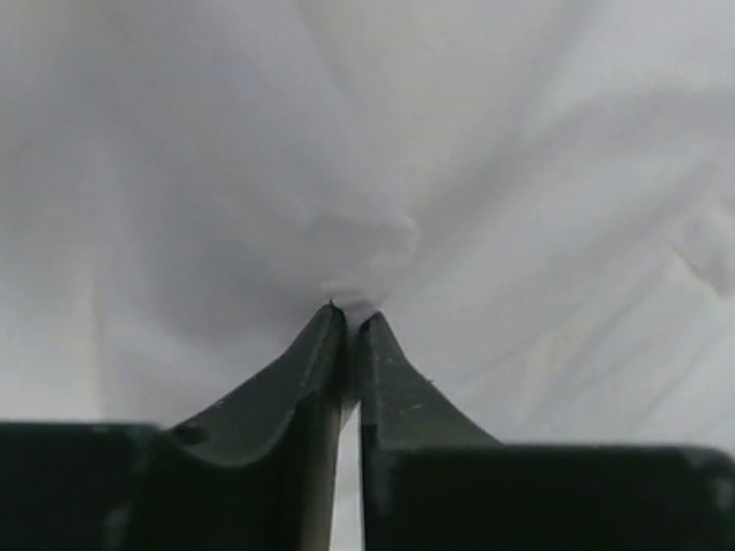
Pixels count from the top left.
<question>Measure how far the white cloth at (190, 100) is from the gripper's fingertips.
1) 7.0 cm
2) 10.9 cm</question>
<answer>1</answer>
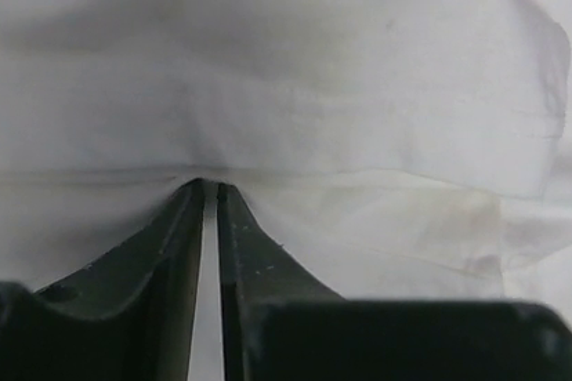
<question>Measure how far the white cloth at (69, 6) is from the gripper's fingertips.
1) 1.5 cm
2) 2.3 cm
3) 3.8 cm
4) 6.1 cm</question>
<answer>4</answer>
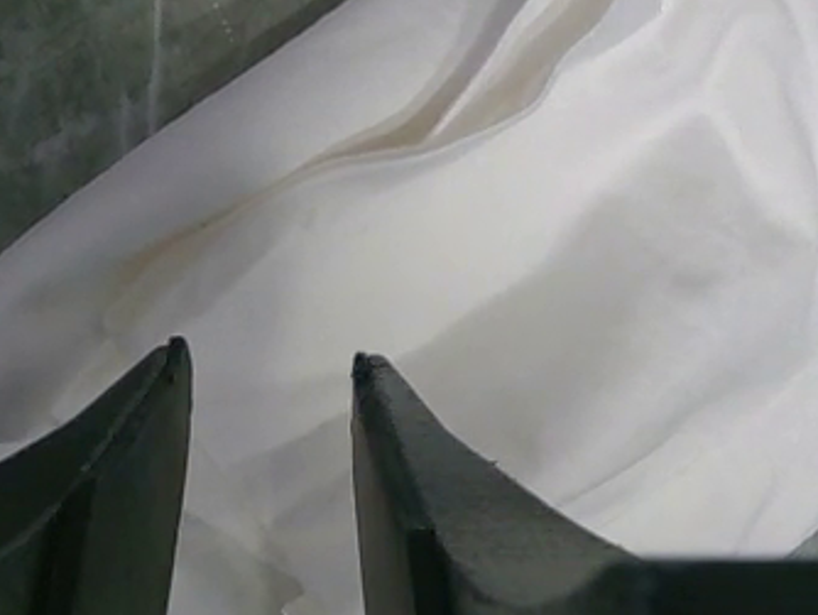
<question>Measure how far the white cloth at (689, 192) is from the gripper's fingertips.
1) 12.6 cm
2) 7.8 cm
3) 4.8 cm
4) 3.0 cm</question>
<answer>1</answer>
